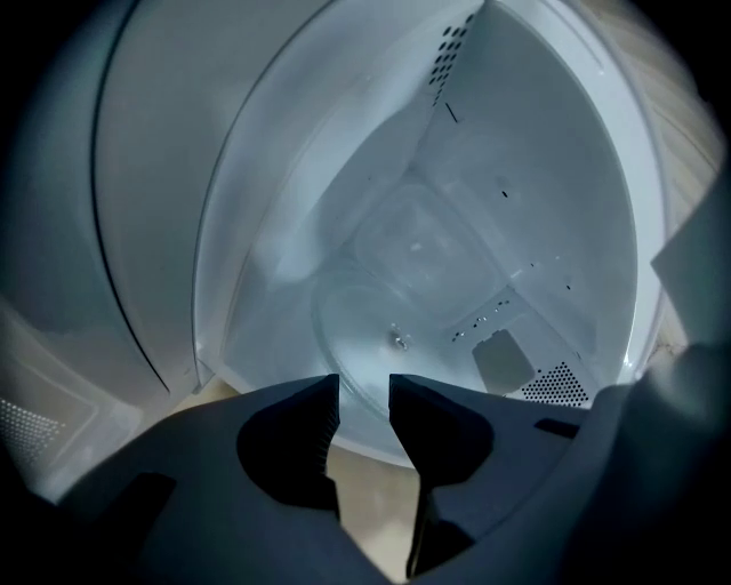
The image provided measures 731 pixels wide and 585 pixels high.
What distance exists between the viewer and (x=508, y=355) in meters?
0.206

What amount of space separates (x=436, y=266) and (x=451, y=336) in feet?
0.494

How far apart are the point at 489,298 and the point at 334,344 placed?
314mm

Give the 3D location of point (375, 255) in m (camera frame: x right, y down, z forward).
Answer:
(0.016, -0.067, 0.305)

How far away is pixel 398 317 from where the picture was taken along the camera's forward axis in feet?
0.879

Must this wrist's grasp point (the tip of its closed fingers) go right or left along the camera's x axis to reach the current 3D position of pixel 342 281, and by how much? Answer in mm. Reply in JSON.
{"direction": "left", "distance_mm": 41}

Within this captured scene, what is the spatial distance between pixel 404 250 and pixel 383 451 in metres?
0.283

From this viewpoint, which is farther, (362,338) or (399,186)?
(399,186)

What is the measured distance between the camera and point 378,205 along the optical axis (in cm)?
25.8

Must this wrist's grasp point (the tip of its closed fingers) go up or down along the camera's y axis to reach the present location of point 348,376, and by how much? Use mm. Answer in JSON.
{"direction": "down", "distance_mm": 24}

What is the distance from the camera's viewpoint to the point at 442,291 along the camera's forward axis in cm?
32.2

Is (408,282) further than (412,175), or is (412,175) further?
(408,282)

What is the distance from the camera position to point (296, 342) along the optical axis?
0.440ft

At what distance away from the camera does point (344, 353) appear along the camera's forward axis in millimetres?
166

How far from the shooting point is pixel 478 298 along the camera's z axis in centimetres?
31.3

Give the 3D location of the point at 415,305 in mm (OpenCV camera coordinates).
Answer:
(96, 26, 332)

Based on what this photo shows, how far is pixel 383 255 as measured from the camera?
30.5 cm

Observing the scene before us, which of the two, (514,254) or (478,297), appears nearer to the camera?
(514,254)

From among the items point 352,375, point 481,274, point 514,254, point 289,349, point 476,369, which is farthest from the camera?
point 481,274

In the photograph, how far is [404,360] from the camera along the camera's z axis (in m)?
0.222

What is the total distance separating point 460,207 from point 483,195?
0.062 m

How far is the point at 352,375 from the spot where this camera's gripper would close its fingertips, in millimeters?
55

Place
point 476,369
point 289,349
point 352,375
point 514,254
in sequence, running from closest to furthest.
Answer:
point 289,349 → point 352,375 → point 514,254 → point 476,369

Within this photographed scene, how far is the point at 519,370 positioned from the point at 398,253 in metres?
0.264

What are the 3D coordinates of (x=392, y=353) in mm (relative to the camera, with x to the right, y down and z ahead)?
(34, 79, 215)

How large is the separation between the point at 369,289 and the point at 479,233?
0.642ft

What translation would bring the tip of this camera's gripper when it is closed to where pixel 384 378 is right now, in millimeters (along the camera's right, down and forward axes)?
(12, 44, 73)
